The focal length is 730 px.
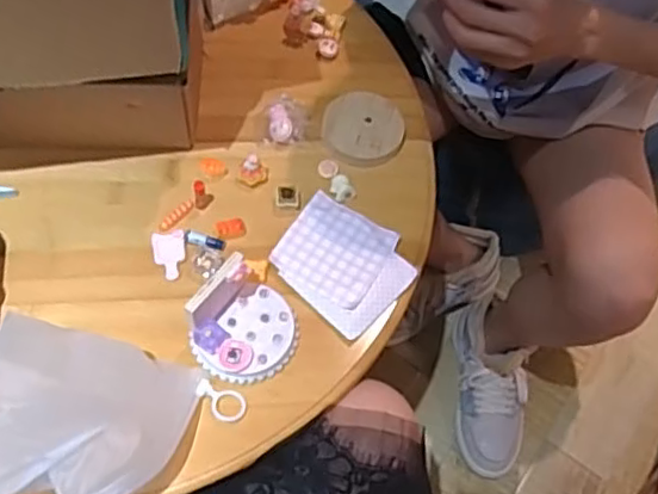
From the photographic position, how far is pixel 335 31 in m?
0.67

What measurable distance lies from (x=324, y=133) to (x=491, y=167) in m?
0.45

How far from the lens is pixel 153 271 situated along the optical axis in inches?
22.09

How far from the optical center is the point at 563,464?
3.306 feet

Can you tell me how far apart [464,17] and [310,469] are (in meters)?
0.36

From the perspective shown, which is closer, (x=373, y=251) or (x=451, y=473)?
(x=373, y=251)

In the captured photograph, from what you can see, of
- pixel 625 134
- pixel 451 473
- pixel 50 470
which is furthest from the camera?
pixel 451 473

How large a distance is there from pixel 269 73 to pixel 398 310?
24.8 cm

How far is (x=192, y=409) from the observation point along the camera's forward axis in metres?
0.51

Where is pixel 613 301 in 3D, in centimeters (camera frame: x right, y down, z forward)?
(25.2, 4.8, 64.0)

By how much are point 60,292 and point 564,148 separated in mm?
537

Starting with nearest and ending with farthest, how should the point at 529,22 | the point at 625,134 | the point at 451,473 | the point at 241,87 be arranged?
the point at 529,22
the point at 241,87
the point at 625,134
the point at 451,473

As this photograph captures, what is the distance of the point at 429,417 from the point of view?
1.02 meters

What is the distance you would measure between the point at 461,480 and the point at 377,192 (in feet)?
1.80

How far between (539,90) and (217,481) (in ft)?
1.77

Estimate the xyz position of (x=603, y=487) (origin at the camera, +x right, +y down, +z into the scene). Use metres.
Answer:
(0.382, 0.334, 1.000)

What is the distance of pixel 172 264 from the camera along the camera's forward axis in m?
0.56

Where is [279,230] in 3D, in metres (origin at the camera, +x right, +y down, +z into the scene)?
(-0.039, -0.013, 0.585)

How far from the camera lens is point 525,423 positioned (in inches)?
40.17

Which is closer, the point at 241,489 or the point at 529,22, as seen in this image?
the point at 241,489

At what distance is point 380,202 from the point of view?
59.8 centimetres

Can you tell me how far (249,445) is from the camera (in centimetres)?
50.8

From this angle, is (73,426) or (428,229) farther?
(428,229)
